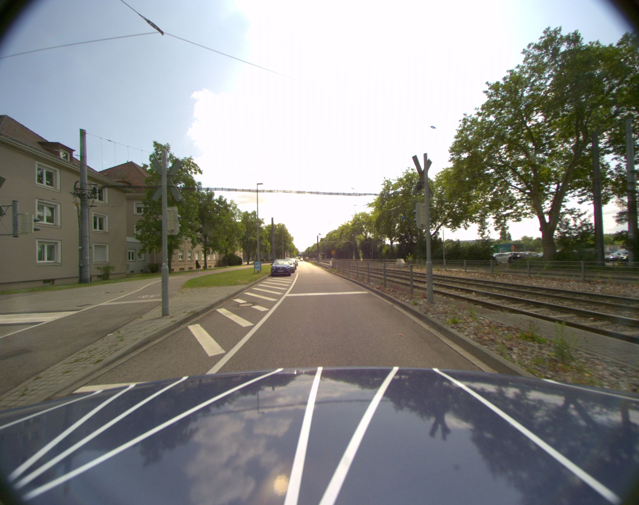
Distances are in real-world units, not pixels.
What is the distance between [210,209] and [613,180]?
47.2 meters

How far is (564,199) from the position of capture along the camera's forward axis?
24.4 metres

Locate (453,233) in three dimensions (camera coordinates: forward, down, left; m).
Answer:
(35.79, -3.49, -21.15)

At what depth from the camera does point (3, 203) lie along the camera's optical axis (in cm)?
1483

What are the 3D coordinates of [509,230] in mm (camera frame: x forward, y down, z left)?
(25947, -2858, -21821)

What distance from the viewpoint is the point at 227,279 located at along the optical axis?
17.4 meters

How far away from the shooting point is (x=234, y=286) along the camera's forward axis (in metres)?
12.9

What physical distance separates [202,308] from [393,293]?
23.8ft

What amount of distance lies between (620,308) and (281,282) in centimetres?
1527

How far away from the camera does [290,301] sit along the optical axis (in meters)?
8.71

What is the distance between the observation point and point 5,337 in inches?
205

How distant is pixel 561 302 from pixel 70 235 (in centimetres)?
3262

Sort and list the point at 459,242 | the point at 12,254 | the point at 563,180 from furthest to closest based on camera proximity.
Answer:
the point at 459,242 > the point at 563,180 > the point at 12,254

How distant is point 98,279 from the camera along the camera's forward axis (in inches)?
864

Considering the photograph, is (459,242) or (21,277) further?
(459,242)

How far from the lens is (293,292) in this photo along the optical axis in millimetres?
11090

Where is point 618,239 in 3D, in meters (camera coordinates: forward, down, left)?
(17.42, -1.23, -23.12)

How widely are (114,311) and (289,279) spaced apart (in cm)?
1082

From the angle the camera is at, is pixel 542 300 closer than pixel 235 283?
Yes

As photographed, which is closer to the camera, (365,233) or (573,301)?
(573,301)

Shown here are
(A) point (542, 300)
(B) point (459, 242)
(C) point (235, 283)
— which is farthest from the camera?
(B) point (459, 242)

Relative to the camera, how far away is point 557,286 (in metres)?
11.6

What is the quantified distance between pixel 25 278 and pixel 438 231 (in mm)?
49847
